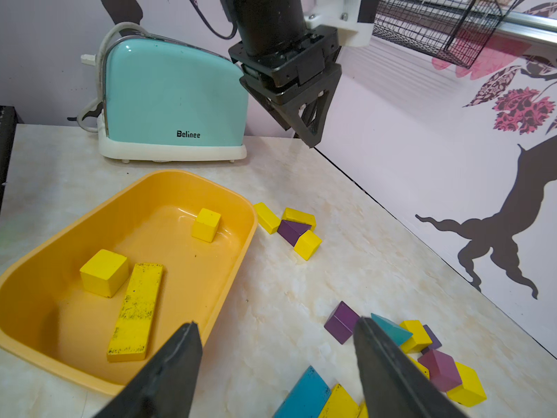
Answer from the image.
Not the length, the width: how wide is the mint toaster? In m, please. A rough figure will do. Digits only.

0.24

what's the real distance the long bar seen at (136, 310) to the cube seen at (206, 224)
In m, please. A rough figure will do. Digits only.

0.13

